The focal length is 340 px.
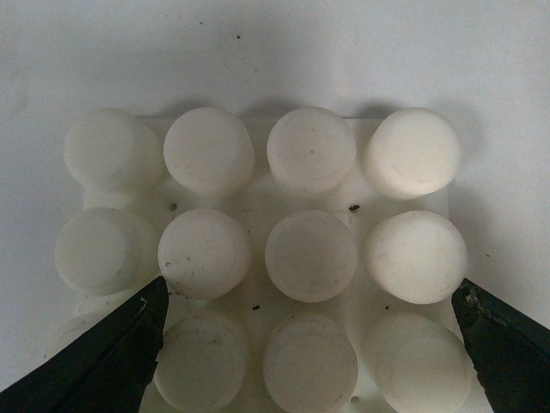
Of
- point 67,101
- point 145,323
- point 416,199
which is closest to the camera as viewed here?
point 145,323

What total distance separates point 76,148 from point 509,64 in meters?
0.145

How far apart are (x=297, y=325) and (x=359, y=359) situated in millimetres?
27

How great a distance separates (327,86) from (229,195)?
0.054 metres

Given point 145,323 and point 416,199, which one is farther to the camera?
point 416,199

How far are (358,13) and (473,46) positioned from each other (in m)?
0.043

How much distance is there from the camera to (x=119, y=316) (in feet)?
0.262

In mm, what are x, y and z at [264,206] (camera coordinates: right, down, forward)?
(-4, -1, 110)

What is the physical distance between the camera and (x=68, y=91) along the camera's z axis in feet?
0.424

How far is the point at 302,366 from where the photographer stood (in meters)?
0.089

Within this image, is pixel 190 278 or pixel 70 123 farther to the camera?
pixel 70 123

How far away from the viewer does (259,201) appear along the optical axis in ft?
0.361

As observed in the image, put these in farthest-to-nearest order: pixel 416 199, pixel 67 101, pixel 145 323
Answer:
pixel 67 101 > pixel 416 199 > pixel 145 323

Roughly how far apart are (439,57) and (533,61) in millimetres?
32

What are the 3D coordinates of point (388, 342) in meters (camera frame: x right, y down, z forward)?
(0.031, 0.036, 0.093)

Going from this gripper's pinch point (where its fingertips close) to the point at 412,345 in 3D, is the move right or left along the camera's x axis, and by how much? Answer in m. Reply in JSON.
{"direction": "right", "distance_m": 0.028}

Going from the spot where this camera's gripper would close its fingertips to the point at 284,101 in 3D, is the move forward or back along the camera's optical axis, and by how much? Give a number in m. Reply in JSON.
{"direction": "forward", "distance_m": 0.023}

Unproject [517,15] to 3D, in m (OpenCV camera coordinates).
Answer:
(0.087, -0.070, 0.122)

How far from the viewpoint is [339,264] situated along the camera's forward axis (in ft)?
0.299

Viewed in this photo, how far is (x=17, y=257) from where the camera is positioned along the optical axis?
12.3 cm

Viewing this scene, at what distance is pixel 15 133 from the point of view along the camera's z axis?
0.129m

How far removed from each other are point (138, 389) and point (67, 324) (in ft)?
0.100

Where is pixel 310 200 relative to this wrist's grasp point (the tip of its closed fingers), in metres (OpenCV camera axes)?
(0.003, -0.026, 0.007)

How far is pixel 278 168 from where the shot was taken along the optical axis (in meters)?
0.095

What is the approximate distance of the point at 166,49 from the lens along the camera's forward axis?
0.129 m

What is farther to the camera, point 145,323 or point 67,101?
point 67,101

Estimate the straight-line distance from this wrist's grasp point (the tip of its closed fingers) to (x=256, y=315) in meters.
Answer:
0.018
